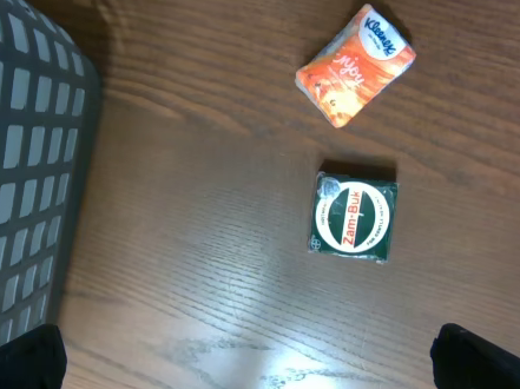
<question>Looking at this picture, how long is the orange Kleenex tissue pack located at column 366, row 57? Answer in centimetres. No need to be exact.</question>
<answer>8 centimetres</answer>
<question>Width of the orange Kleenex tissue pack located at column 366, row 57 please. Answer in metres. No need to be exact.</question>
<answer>0.05 metres</answer>
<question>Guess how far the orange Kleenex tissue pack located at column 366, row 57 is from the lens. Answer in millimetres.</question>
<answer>271 millimetres</answer>
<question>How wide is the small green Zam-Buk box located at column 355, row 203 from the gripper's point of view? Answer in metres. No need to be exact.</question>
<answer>0.06 metres</answer>
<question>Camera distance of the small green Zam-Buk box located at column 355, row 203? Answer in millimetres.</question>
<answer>294 millimetres</answer>
